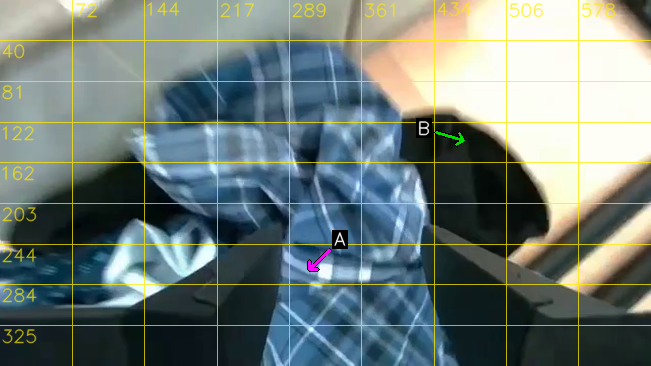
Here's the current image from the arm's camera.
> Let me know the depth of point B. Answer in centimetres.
roughly 27.1 cm
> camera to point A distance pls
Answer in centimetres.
roughly 15.6 cm
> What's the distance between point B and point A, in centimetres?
roughly 18.4 cm
